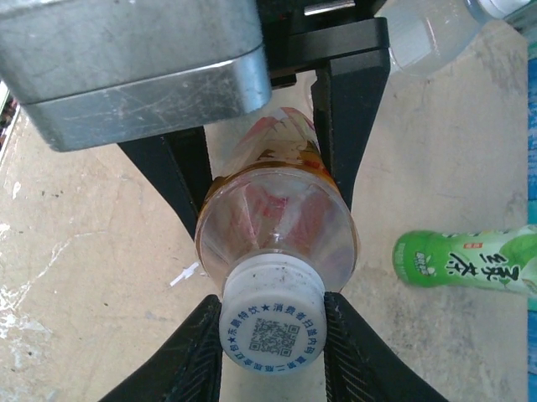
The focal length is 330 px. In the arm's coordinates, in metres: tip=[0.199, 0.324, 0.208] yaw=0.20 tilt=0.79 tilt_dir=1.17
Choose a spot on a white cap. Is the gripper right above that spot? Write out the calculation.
White cap: pixel (273, 329)
Where the gripper would land: (273, 310)
Error right in the picture: about -0.005 m
Error up in the picture: about -0.003 m
Picture right, in the arm's axes = (cos(yaw), sin(yaw)) = (cos(0.20), sin(0.20)) = (0.980, 0.199)
Picture up, in the arm's axes = (-sin(yaw), cos(yaw)) = (-0.199, 0.980)
Move = error right * picture right + error up * picture up = -0.005 * (0.980, 0.199) + (-0.003) * (-0.199, 0.980) = (-0.004, -0.004) m
Goal = tip + move = (0.199, 0.324) + (-0.004, -0.004) = (0.195, 0.320) m
Length of the move = sqrt((-0.004)^2 + (-0.004)^2) = 0.006 m
Lined up (within 0.02 m)? 0.006 < 0.02, so yes
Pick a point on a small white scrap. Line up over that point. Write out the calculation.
Small white scrap: pixel (183, 275)
Where the gripper would land: (273, 310)
Error right in the picture: about 0.023 m, after correcting for the viewing angle (in raw pixels, the point is left of the landing spot)
Error up in the picture: about -0.006 m, after correcting for the viewing angle (in raw pixels, the point is above the landing spot)
Picture right, in the arm's axes = (cos(yaw), sin(yaw)) = (cos(0.20), sin(0.20)) = (0.980, 0.199)
Picture up, in the arm's axes = (-sin(yaw), cos(yaw)) = (-0.199, 0.980)
Move = error right * picture right + error up * picture up = 0.023 * (0.980, 0.199) + (-0.006) * (-0.199, 0.980) = (0.024, -0.001) m
Goal = tip + move = (0.199, 0.324) + (0.024, -0.001) = (0.223, 0.323) m
Length of the move = sqrt(0.024^2 + (-0.001)^2) = 0.024 m
Lined up before moving (within 0.02 m)? 0.024 >= 0.02, so no
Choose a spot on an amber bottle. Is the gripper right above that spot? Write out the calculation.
Amber bottle: pixel (277, 218)
Where the gripper would land: (273, 310)
Error right in the picture: about 0.007 m
Error up in the picture: about 0.028 m
Picture right, in the arm's axes = (cos(yaw), sin(yaw)) = (cos(0.20), sin(0.20)) = (0.980, 0.199)
Picture up, in the arm's axes = (-sin(yaw), cos(yaw)) = (-0.199, 0.980)
Move = error right * picture right + error up * picture up = 0.007 * (0.980, 0.199) + 0.028 * (-0.199, 0.980) = (0.001, 0.029) m
Goal = tip + move = (0.199, 0.324) + (0.001, 0.029) = (0.200, 0.353) m
Length of the move = sqrt(0.001^2 + 0.029^2) = 0.029 m
Lined up (within 0.02 m)? 0.029 >= 0.02, so no
